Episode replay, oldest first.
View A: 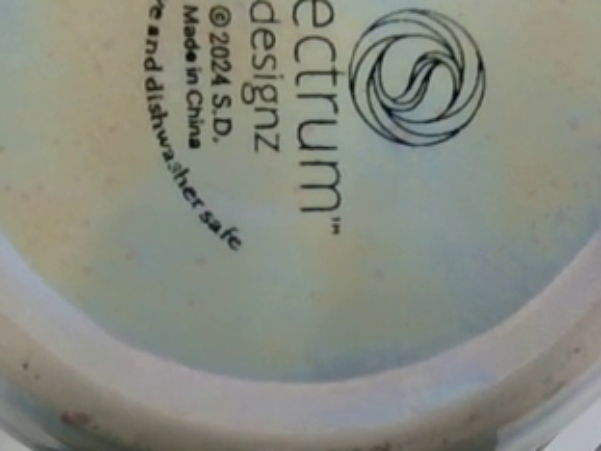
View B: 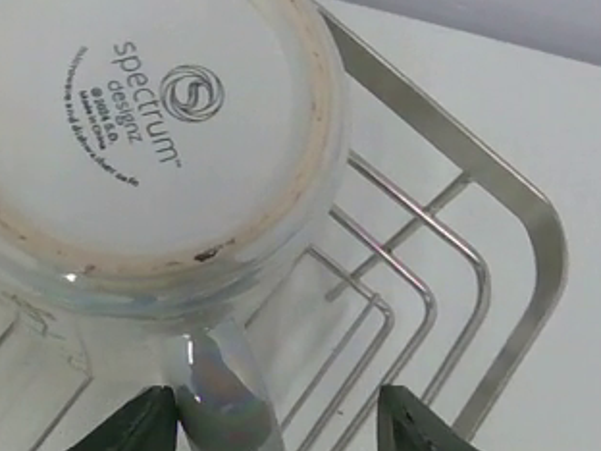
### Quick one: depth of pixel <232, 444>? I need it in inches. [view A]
Approximately 2.6 in

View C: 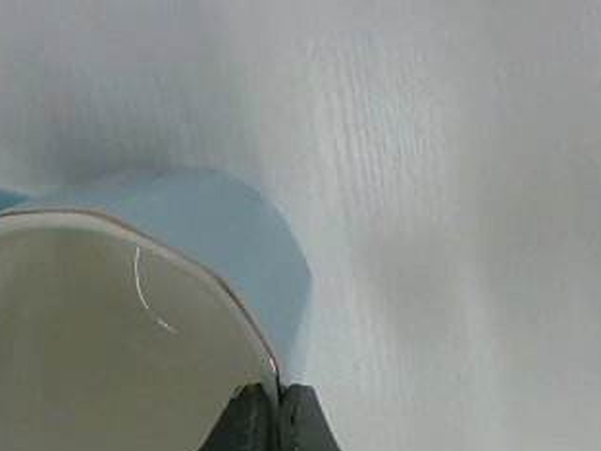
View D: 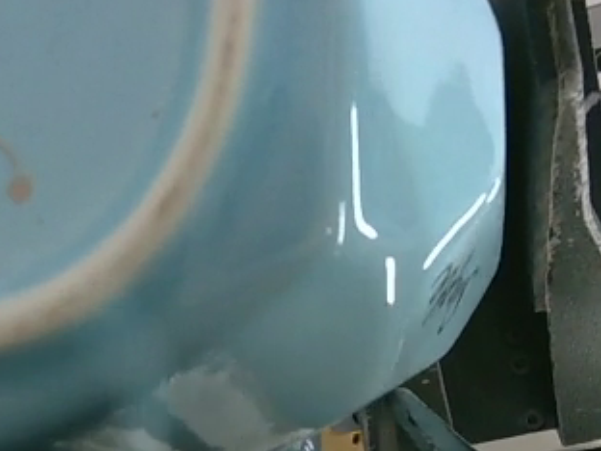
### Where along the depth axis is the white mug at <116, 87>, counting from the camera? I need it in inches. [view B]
Approximately 5.4 in

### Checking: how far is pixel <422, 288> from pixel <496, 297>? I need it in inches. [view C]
Approximately 1.2 in

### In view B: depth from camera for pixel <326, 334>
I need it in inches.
Approximately 11.1 in

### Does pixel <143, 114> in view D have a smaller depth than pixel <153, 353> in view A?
Yes

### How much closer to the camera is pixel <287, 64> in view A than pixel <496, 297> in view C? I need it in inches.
8.4 in

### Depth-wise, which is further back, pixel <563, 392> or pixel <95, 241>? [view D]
Pixel <563, 392>

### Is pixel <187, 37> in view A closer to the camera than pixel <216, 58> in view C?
Yes

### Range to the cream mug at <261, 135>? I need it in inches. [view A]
Approximately 2.8 in

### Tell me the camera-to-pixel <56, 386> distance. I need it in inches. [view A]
Approximately 2.6 in

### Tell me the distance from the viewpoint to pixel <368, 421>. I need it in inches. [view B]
Approximately 10.9 in

